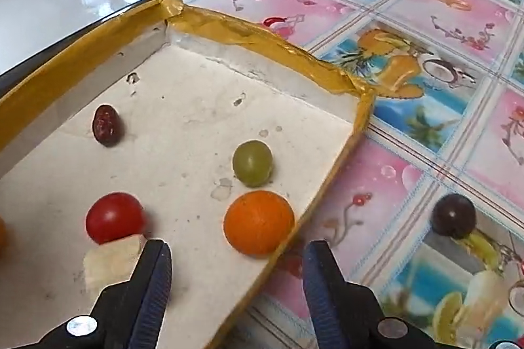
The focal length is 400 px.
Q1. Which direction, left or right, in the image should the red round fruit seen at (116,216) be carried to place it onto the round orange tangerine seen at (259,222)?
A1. right

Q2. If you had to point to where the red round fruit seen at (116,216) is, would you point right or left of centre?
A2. left

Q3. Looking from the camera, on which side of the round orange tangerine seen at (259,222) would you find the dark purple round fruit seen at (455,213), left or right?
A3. right

